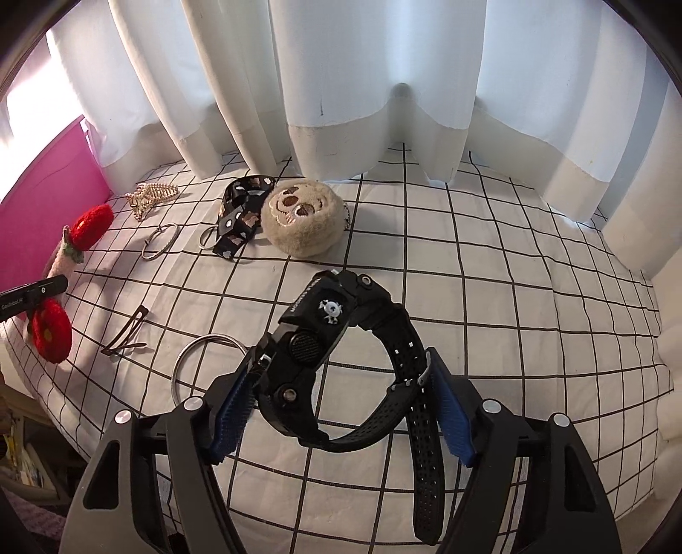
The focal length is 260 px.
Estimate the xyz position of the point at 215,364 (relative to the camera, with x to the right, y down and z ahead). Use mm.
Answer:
(-93, 53, 171)

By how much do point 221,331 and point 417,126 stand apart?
0.942 ft

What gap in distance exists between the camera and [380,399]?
0.15 meters

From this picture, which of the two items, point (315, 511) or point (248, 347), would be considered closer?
point (315, 511)

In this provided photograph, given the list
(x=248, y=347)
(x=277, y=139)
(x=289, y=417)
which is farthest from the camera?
(x=277, y=139)

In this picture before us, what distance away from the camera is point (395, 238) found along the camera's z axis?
8.65 inches

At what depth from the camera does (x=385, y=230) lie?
226mm

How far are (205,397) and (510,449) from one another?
0.10 meters

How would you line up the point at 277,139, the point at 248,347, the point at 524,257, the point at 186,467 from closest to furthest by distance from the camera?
the point at 186,467 → the point at 248,347 → the point at 524,257 → the point at 277,139

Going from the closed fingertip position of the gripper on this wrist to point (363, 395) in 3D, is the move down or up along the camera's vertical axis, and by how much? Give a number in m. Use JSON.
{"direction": "down", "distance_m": 0.029}

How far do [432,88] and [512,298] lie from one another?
0.21 m

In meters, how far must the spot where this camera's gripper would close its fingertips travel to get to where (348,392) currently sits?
0.04

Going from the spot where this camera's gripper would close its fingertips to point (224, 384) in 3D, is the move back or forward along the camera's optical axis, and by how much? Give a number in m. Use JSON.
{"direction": "back", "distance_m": 0.047}

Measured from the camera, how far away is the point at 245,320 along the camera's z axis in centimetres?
18.8

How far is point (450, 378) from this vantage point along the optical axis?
0.09 metres

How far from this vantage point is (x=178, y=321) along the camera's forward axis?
0.621ft

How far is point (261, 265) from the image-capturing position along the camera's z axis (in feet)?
0.70

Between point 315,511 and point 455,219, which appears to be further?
point 455,219

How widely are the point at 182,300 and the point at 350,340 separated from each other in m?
0.15

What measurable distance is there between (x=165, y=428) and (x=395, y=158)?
1.078 feet

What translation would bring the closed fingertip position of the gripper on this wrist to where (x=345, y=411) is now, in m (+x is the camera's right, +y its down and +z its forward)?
(0.000, 0.038, 0.023)

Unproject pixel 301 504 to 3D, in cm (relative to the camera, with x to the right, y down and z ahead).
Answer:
(-2.5, 13.0, 12.0)

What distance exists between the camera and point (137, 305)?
0.20m

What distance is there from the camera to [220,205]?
25.9cm

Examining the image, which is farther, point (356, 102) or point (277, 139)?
point (277, 139)

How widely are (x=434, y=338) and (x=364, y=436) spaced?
0.10m

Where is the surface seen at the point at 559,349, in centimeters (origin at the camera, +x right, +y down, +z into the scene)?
(17.6, 4.8, 15.6)
